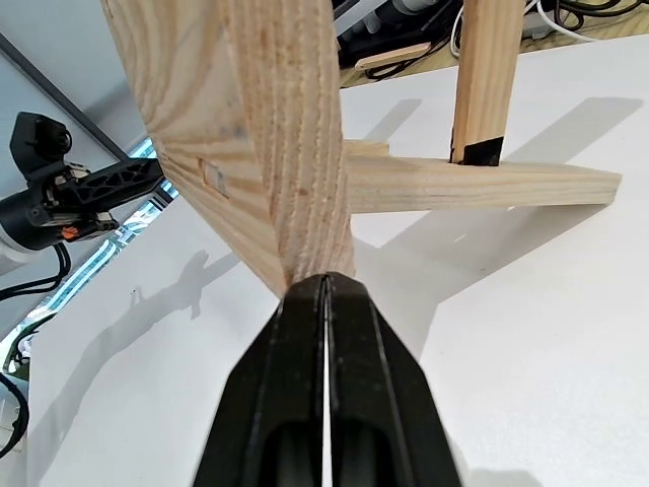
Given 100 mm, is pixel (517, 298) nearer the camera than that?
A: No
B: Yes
A

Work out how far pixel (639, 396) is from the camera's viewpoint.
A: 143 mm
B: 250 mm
A

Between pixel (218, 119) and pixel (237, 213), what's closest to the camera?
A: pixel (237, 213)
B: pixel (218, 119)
B

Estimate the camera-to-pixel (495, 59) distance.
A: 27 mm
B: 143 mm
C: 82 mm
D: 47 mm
B

